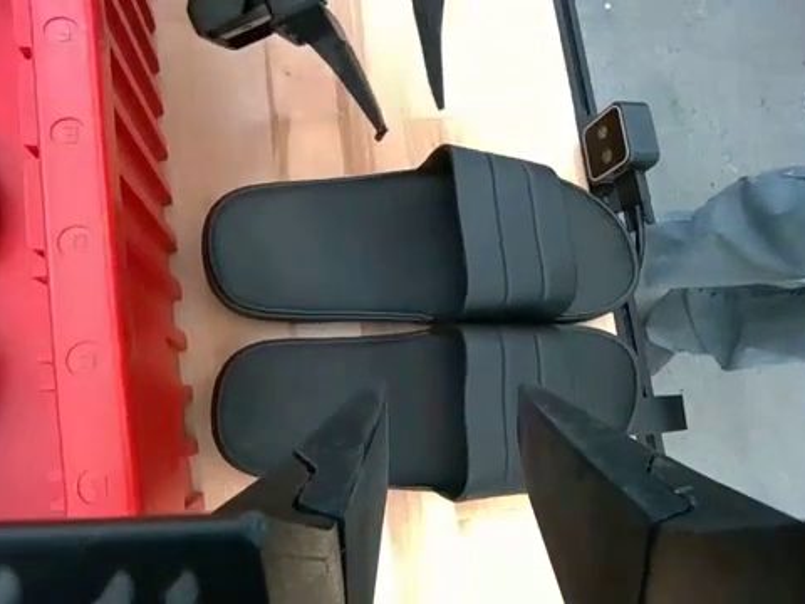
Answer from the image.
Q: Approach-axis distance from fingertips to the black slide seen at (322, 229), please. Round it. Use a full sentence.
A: The approach-axis offset between the TCP and the black slide seen at (322, 229) is 0.24 m.
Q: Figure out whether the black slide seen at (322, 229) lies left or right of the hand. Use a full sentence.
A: Aligning the TCP with the black slide seen at (322, 229) requires a shift to the left.
